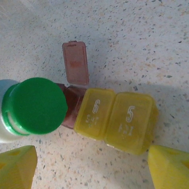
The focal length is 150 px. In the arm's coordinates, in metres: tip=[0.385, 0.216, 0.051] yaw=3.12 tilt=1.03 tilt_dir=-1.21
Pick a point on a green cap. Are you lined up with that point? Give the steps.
Green cap: pixel (34, 105)
Where the gripper would land if it went straight down: (118, 157)
Offset right in the image ~ -0.027 m
Offset up in the image ~ 0.027 m
Image right, in the arm's axes = (cos(yaw), sin(yaw)) = (cos(3.12), sin(3.12)) = (-1.000, 0.022)
Image up, in the arm's axes = (-sin(yaw), cos(yaw)) = (-0.022, -1.000)
Move = offset right * image right + offset up * image up = -0.027 * (-1.000, 0.022) + 0.027 * (-0.022, -1.000) = (0.026, -0.028) m
Goal = tip + move = (0.385, 0.216) + (0.026, -0.028) = (0.411, 0.188) m
Distance to move = sqrt(0.026**2 + (-0.028)**2) = 0.038 m
Lined up (within 0.02 m)? 0.038 >= 0.02, so no
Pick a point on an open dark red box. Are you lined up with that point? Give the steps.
Open dark red box: pixel (70, 107)
Where the gripper would land if it went straight down: (118, 157)
Offset right in the image ~ -0.030 m
Offset up in the image ~ 0.041 m
Image right, in the arm's axes = (cos(yaw), sin(yaw)) = (cos(3.12), sin(3.12)) = (-1.000, 0.022)
Image up, in the arm's axes = (-sin(yaw), cos(yaw)) = (-0.022, -1.000)
Move = offset right * image right + offset up * image up = -0.030 * (-1.000, 0.022) + 0.041 * (-0.022, -1.000) = (0.029, -0.042) m
Goal = tip + move = (0.385, 0.216) + (0.029, -0.042) = (0.414, 0.174) m
Distance to move = sqrt(0.029**2 + (-0.042)**2) = 0.051 m
Lined up (within 0.02 m)? 0.051 >= 0.02, so no
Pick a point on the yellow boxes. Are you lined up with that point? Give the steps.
Yellow boxes: pixel (118, 118)
Where the gripper would land if it went straight down: (118, 157)
Offset right in the image ~ 0.012 m
Offset up in the image ~ 0.024 m
Image right, in the arm's axes = (cos(yaw), sin(yaw)) = (cos(3.12), sin(3.12)) = (-1.000, 0.022)
Image up, in the arm's axes = (-sin(yaw), cos(yaw)) = (-0.022, -1.000)
Move = offset right * image right + offset up * image up = 0.012 * (-1.000, 0.022) + 0.024 * (-0.022, -1.000) = (-0.013, -0.024) m
Goal = tip + move = (0.385, 0.216) + (-0.013, -0.024) = (0.372, 0.192) m
Distance to move = sqrt((-0.013)**2 + (-0.024)**2) = 0.027 m
Lined up (within 0.02 m)? 0.027 >= 0.02, so no
